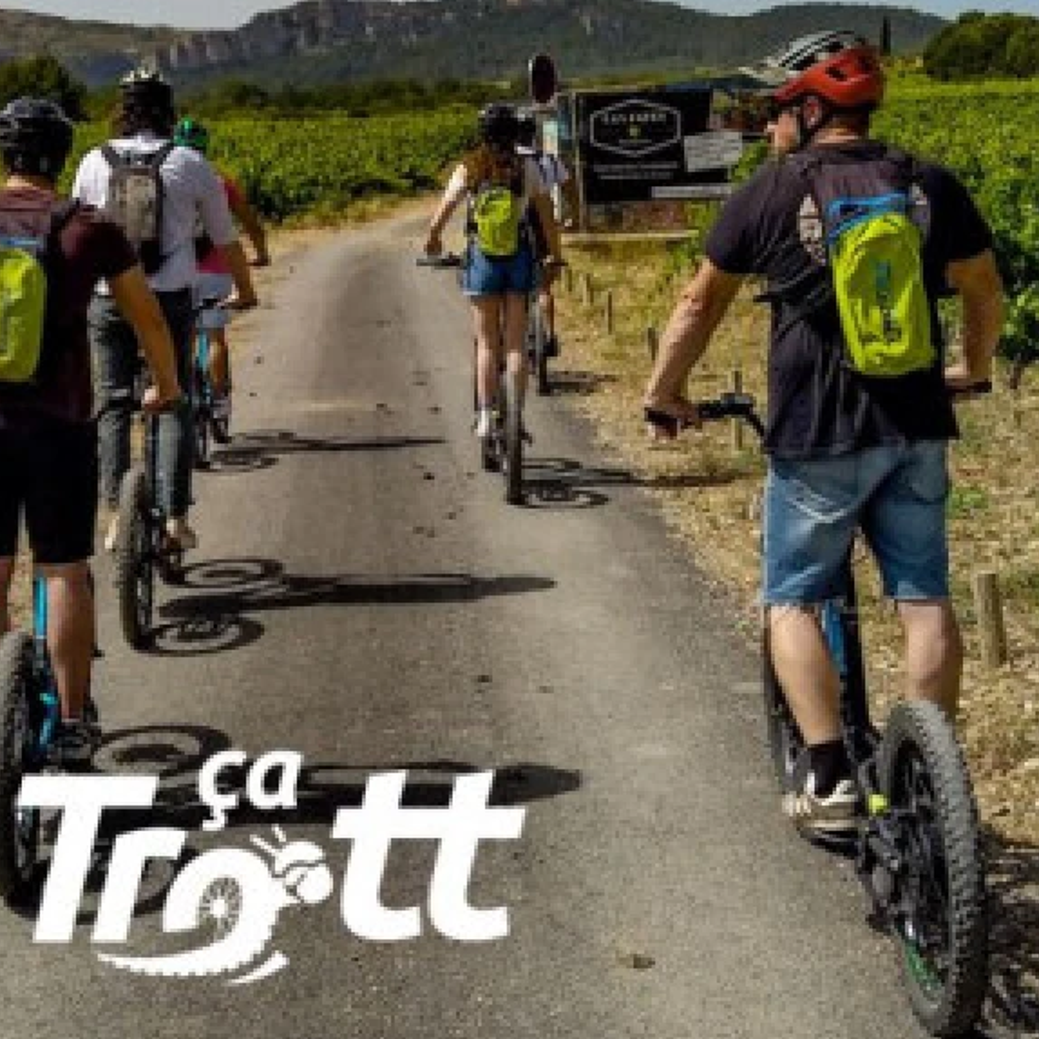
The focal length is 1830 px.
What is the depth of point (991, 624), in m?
7.555
